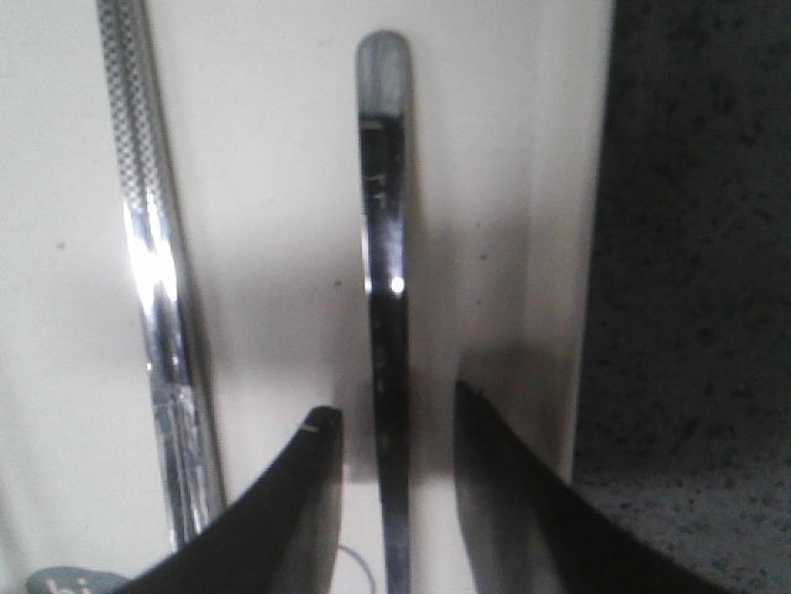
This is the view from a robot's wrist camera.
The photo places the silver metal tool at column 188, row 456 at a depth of 5.3 in.
